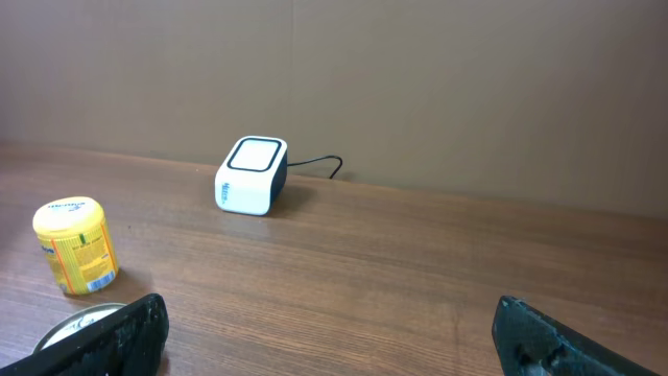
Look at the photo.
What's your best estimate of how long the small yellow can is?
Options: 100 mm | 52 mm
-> 100 mm
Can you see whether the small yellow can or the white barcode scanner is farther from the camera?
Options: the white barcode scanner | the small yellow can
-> the white barcode scanner
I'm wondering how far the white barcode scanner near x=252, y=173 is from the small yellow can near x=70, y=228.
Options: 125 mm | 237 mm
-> 237 mm
